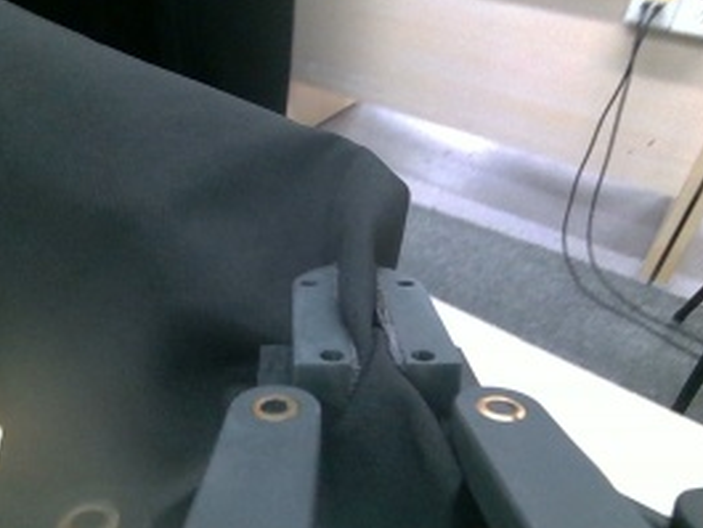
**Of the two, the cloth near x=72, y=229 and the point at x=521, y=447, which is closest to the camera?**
The point at x=521, y=447

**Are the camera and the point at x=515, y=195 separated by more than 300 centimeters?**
No

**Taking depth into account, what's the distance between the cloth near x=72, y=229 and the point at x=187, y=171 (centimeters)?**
~3.4 centimeters

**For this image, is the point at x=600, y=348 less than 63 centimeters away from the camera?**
No

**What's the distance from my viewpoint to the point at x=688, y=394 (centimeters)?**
~103.9 centimeters

